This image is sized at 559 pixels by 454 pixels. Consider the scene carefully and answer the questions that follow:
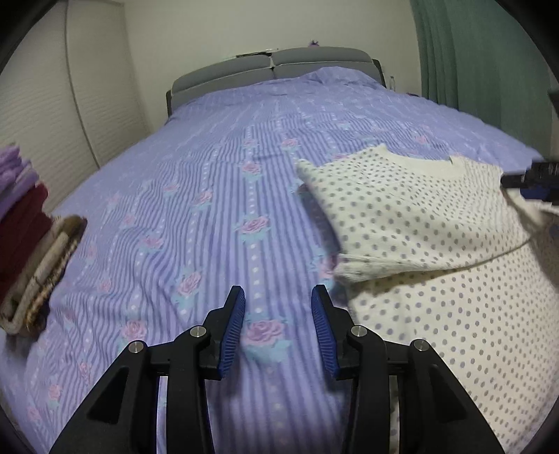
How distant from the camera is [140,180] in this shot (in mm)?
270

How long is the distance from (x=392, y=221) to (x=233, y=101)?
1.220 meters

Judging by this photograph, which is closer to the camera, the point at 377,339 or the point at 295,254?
the point at 377,339

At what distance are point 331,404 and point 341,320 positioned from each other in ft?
0.126

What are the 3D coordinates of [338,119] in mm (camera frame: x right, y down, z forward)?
(100, -197, 310)

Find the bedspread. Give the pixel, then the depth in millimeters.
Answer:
[217, 196], 190 millimeters

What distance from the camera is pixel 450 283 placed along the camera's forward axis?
0.288 feet

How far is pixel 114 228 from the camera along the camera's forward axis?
0.186 meters

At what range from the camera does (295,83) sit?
3.628ft

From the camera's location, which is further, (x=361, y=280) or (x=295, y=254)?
(x=295, y=254)

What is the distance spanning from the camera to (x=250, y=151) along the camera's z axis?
0.823 feet

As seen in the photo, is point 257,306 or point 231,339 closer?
point 231,339

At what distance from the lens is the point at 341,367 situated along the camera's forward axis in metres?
0.061

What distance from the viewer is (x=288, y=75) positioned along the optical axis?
1297mm

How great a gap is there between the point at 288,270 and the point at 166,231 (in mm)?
112

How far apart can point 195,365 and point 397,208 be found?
128 mm

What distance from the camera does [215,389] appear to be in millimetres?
82

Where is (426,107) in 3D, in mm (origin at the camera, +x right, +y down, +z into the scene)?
(429, -373, 421)
